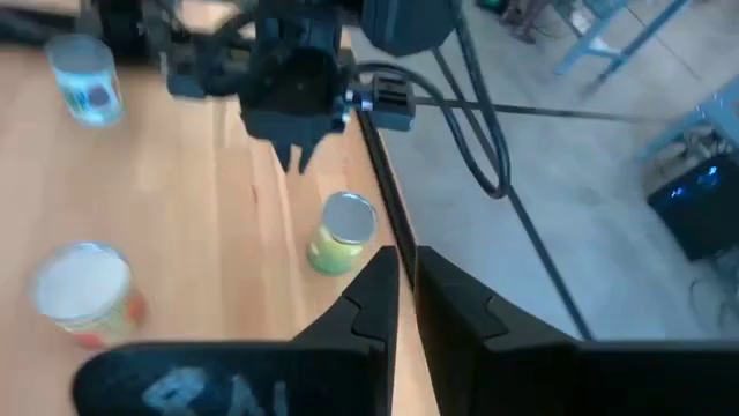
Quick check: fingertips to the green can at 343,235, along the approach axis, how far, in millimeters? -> 280 millimeters.
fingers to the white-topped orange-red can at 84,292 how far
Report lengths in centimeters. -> 31.7 centimeters.
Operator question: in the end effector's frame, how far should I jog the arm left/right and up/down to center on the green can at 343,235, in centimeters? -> 3.9 centimeters to the left / 12.2 centimeters down.
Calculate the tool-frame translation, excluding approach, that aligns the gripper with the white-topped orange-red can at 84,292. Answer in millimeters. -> 244 millimeters to the left / 119 millimeters down.
